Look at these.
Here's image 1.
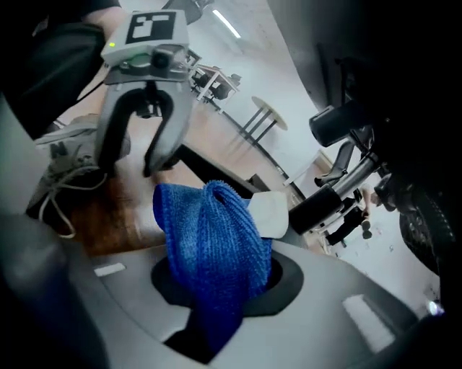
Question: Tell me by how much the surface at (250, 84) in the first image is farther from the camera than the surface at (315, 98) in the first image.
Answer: 210.4 cm

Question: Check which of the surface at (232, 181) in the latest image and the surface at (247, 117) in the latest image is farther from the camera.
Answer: The surface at (247, 117) in the latest image

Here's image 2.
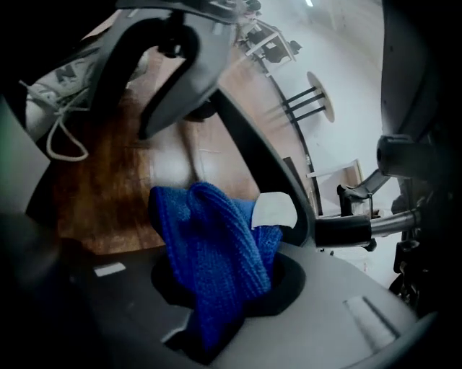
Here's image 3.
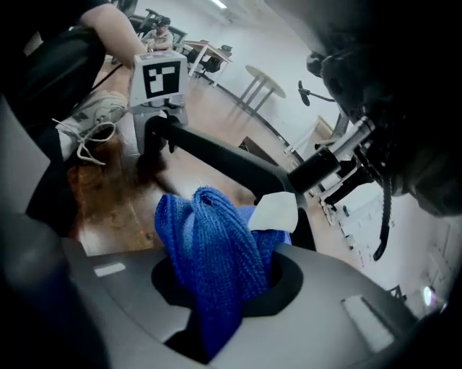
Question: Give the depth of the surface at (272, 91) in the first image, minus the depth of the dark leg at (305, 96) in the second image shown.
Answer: 62.3 cm

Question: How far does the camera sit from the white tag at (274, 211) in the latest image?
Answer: 8.7 cm

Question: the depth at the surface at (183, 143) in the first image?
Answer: 22.2 cm

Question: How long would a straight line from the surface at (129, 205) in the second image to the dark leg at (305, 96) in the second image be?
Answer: 274.0 cm

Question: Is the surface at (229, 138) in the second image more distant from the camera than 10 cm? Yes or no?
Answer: Yes

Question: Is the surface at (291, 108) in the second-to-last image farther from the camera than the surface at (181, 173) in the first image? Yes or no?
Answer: Yes

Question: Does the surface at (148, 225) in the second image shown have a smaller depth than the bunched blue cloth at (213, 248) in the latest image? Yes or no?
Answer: No

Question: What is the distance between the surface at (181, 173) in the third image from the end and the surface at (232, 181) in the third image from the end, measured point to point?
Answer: 20.0 cm

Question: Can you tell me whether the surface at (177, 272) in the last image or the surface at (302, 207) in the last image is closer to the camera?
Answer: The surface at (177, 272) in the last image

